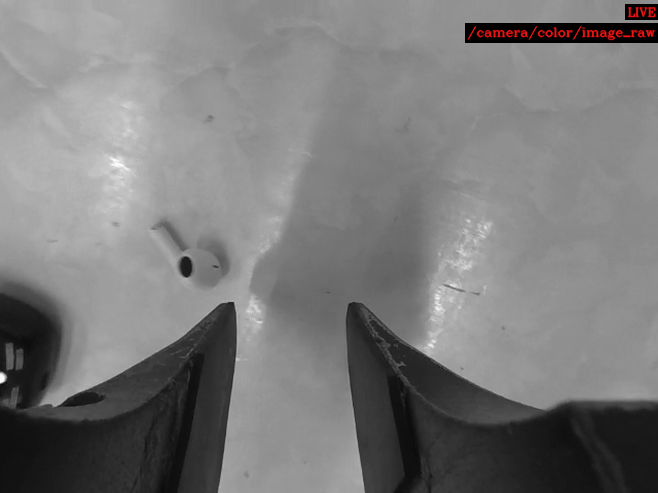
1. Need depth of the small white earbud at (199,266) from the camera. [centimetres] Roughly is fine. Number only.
16
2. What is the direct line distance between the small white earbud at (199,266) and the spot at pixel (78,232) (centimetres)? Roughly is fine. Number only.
5
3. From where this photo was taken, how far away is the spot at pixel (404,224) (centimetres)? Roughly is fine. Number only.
15
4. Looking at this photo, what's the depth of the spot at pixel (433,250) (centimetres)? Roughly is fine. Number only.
15
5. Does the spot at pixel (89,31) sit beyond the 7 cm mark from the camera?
yes
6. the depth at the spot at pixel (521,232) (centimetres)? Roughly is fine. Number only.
15
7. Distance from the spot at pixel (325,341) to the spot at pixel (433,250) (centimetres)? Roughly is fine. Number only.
5
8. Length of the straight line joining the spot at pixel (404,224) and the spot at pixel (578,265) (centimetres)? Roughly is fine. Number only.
6
